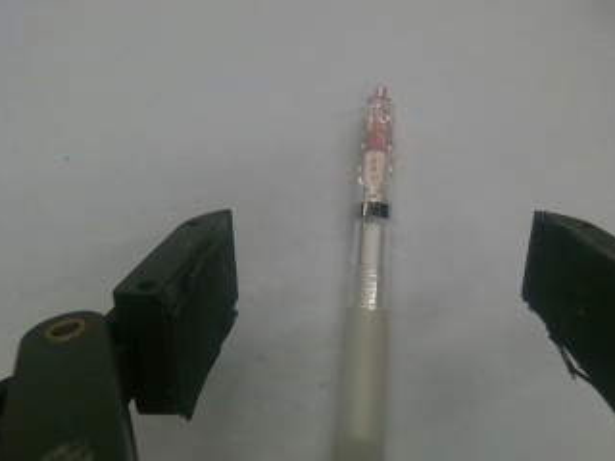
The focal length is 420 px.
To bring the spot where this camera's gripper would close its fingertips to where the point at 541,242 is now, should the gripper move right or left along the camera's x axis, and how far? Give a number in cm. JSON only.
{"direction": "right", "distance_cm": 3.2}

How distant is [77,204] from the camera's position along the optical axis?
13.4 cm

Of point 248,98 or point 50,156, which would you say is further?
point 248,98

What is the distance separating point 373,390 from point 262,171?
8.1 centimetres

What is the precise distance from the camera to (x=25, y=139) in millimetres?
146

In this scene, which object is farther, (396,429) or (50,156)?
(50,156)

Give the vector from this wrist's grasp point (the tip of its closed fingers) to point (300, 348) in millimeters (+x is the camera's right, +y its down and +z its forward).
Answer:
(-20, 30, 4)

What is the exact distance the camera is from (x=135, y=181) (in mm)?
140

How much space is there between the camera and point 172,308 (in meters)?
0.067

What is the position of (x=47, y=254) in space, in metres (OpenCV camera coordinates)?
(-0.074, 0.007, 0.124)

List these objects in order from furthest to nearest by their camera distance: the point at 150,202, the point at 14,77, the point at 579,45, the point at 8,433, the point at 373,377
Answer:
the point at 579,45 > the point at 14,77 > the point at 150,202 > the point at 373,377 > the point at 8,433

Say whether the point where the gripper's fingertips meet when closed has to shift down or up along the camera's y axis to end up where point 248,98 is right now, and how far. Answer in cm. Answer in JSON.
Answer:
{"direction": "up", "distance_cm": 5.4}

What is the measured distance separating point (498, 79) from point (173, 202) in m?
0.155

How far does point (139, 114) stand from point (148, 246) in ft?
0.186

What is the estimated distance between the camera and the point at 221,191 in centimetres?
14.1

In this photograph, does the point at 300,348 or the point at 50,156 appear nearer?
the point at 300,348

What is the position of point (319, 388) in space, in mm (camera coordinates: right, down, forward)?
(3, 42, 109)

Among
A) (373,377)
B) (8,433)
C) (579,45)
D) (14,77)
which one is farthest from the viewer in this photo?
(579,45)

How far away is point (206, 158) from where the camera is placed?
0.148 meters

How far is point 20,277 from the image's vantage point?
0.393 feet

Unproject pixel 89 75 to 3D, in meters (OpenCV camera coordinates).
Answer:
(-0.082, -0.059, 0.164)

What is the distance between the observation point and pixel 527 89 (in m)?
0.187

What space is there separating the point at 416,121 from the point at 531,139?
0.050m

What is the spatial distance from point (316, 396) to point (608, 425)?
0.268 ft

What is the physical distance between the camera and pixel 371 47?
192mm

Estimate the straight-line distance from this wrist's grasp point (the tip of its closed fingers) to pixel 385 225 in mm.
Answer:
19

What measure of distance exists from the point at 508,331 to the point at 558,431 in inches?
1.13
